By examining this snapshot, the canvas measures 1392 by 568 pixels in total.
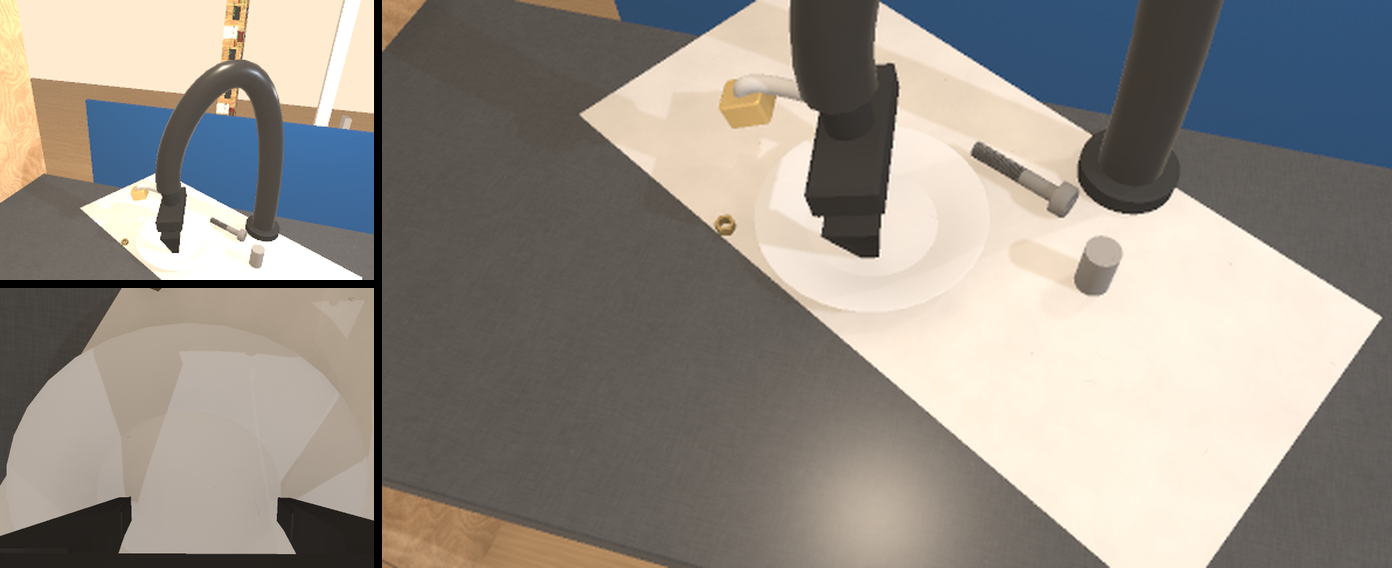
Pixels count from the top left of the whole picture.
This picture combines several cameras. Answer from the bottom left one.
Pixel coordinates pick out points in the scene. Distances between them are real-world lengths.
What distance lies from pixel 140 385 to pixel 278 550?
5.54 inches

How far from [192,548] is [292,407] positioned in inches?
4.51

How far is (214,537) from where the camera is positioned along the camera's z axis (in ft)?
0.51

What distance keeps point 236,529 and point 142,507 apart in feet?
0.21

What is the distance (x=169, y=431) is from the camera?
13.3 centimetres

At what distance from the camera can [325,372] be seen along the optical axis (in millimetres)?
129

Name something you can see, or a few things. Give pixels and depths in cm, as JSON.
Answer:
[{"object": "plate", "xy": [188, 440], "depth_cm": 13.5}]

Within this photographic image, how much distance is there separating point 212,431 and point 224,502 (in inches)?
1.94

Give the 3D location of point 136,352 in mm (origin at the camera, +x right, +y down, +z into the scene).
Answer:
(-24, -36, 107)

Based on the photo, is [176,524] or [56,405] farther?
[176,524]

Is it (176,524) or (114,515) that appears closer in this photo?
(114,515)

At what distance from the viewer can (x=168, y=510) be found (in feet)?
0.49

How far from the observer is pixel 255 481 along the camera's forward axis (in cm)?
14.4

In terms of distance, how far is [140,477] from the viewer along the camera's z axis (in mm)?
141

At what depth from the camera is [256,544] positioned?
0.518ft

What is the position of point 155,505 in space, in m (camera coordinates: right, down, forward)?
(-0.021, 0.050, 0.147)

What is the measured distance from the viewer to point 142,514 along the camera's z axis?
14.9cm
